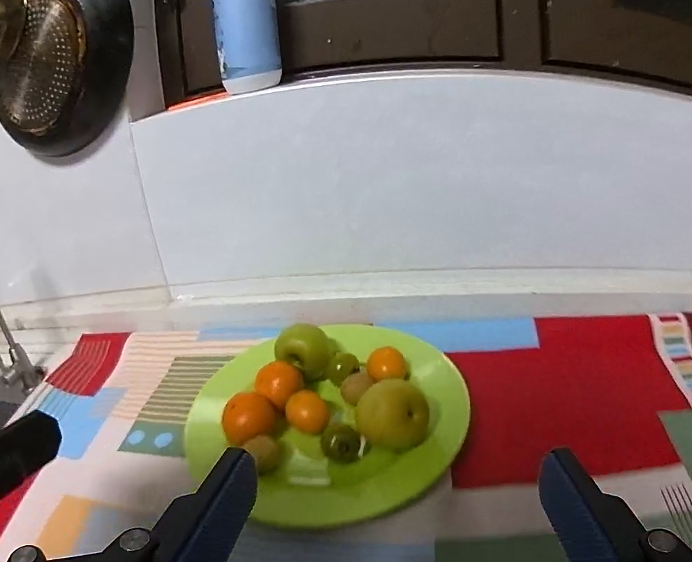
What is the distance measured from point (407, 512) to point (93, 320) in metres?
0.447

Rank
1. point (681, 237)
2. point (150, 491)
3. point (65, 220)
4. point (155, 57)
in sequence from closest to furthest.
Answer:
point (150, 491) < point (681, 237) < point (155, 57) < point (65, 220)

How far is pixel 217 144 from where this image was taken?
1.260ft

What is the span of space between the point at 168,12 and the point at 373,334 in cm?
42.3

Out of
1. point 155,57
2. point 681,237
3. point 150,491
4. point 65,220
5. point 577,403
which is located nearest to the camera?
point 150,491

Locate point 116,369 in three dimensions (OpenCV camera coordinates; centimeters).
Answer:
(-26.1, 9.1, 42.7)

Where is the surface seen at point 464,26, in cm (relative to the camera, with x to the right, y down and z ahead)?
(10.7, -25.7, 36.3)

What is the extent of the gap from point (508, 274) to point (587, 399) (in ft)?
0.486

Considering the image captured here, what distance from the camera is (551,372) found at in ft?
1.081

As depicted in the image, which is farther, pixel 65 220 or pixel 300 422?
pixel 65 220

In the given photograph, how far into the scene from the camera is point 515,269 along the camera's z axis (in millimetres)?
397

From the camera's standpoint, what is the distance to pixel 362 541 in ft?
0.729

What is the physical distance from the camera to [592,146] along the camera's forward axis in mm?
331

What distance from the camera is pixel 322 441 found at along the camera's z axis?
0.279 metres

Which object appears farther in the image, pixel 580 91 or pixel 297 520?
pixel 580 91

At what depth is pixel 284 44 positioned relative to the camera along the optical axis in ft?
1.299

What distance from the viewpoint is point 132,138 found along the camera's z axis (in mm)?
390

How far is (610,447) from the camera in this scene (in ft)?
0.818

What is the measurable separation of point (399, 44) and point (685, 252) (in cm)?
36.8

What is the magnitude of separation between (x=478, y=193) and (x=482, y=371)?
160 mm

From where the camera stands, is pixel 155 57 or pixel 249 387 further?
pixel 155 57

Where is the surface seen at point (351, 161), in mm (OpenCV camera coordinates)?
(3, -107, 376)

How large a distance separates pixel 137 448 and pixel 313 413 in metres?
0.163
